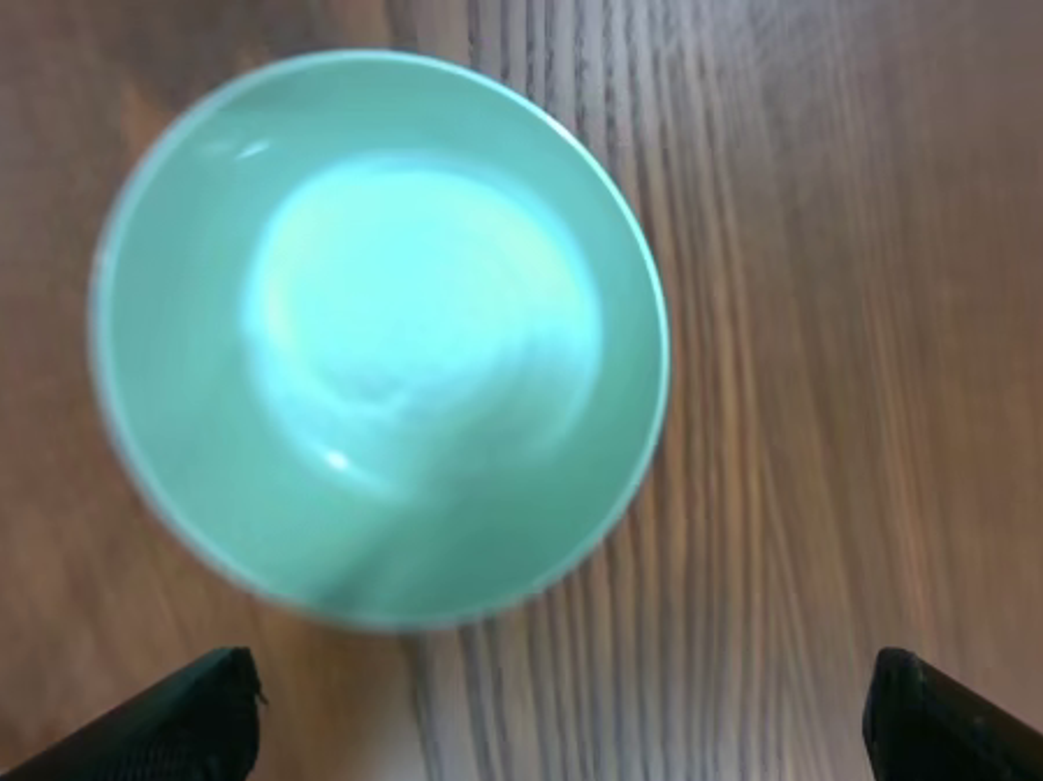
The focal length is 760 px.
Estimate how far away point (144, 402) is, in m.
0.165
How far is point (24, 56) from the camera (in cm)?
19.3
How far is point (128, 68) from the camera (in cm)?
19.2
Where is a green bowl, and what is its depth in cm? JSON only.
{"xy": [383, 323], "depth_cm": 20.2}
